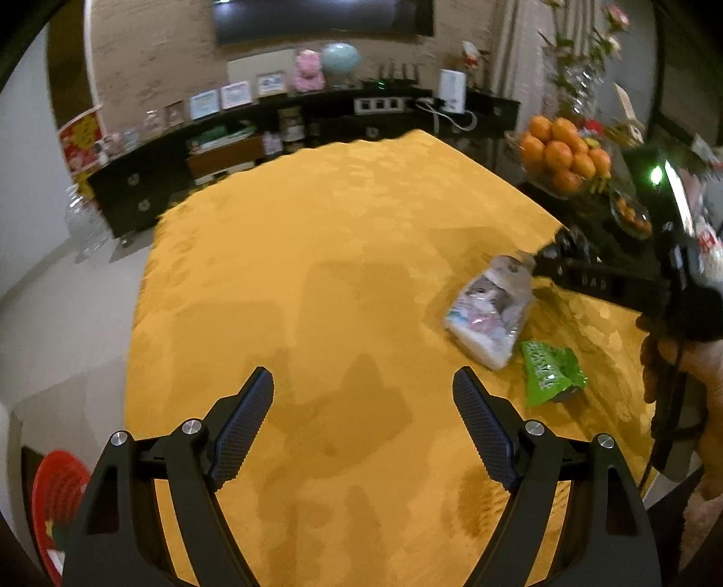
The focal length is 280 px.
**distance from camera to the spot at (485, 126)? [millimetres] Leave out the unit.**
1240

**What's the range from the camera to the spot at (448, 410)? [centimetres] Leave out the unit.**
16.6

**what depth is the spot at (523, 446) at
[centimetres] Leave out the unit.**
6.4

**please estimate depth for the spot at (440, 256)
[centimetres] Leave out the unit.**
26.7

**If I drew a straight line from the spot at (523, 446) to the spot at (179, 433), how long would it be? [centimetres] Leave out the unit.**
10.1

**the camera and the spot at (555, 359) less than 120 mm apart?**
No.

